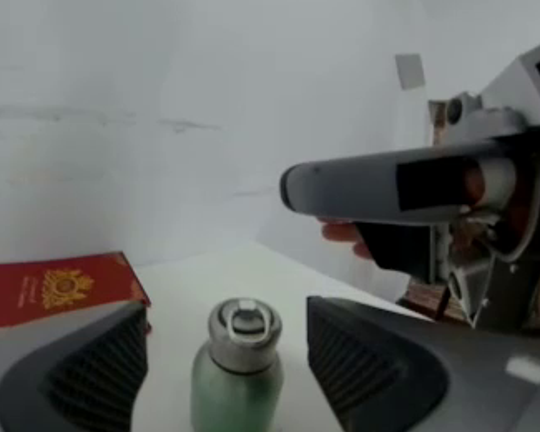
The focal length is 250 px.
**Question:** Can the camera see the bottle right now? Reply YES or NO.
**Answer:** YES

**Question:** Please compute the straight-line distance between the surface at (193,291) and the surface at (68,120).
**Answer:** 35 cm

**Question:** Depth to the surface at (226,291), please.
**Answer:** 44 cm

